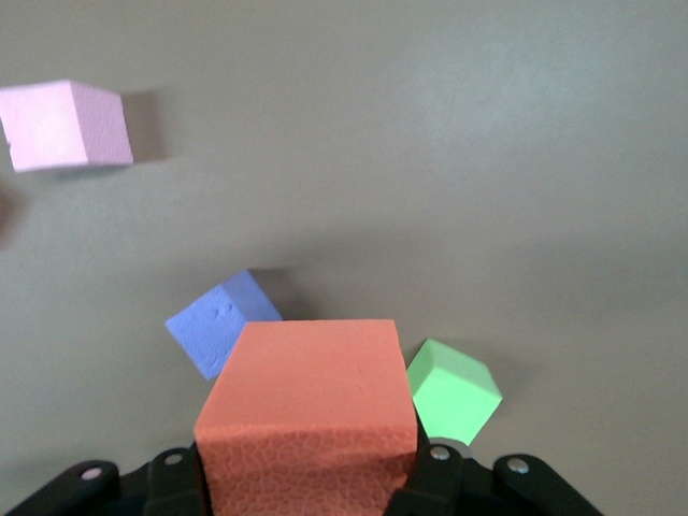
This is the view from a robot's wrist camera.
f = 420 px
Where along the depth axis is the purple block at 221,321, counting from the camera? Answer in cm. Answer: The purple block at 221,321 has a depth from the camera of 32.6 centimetres.
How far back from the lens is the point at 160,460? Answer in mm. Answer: Measured from the camera, the point at 160,460 is 112 millimetres away.
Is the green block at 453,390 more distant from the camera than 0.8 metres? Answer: Nope
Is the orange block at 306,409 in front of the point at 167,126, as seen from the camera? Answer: Yep
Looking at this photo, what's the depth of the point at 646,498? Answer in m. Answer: In this image, the depth of the point at 646,498 is roughly 0.388 metres.
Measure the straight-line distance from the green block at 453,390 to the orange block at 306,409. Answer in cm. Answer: The straight-line distance between the green block at 453,390 and the orange block at 306,409 is 21.8 centimetres.
